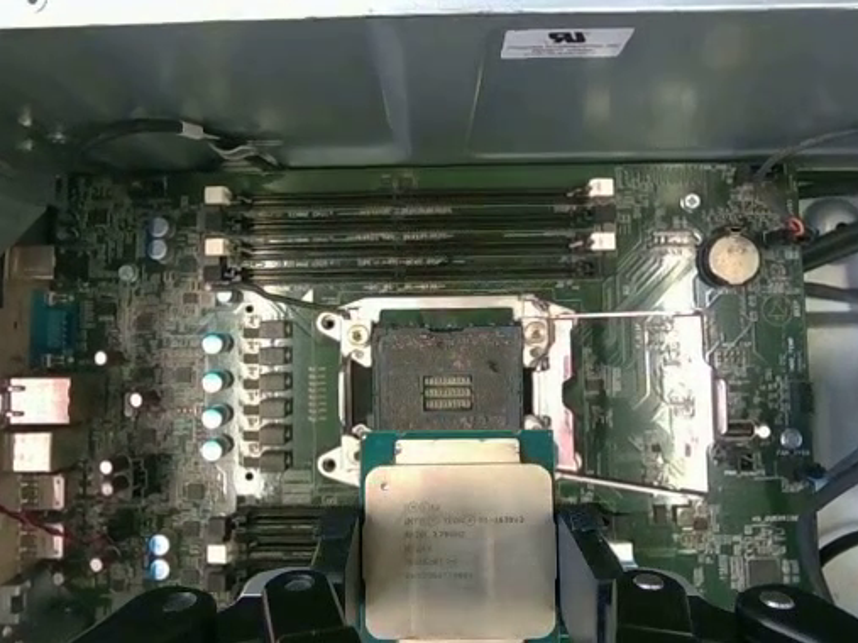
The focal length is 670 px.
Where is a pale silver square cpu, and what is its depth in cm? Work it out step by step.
Pixel: (459, 537)
Opposite edges: (459, 466), (459, 638)
Size in the image = 638 - 466 = 172 px
Actual size: about 3.8 cm
Distance = focal length * actual size / size in the image = 670 * 3.8 / 172 = 14.8 cm
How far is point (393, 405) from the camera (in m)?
0.262
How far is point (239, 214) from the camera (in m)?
0.263
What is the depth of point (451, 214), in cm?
26.9
